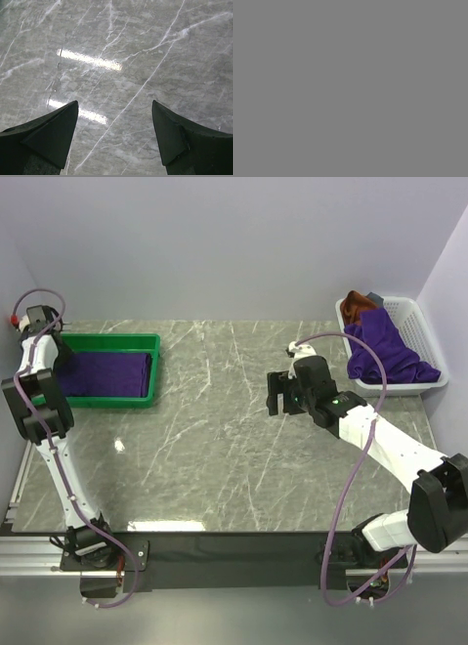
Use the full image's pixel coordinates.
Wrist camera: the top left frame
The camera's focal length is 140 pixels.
Which is the far one, point (49, 98) or point (54, 156)?
point (49, 98)
Determine whether the marbled counter at (116, 43) is positioned at a distance of less than 10 centimeters from the camera. Write 1 for yes and 0 for no.
0
Could you tell me how far apart point (29, 50) and the marbled counter at (116, 43) really are (centimetres)? Number only.
19
distance from camera to point (223, 100) (centimetres)? Number only.
25
what is distance between point (164, 47) and point (54, 156)
In centimetres, please. Number only.
25
For this image, determine the depth of point (124, 57). In centimetres, please. Number only.
28
Point (29, 50): more than 41 centimeters from the lens or not? Write 1 for yes and 0 for no.
0
Please tell me the depth of point (223, 90) as seen from the camera. In centimetres, please. Number only.
25
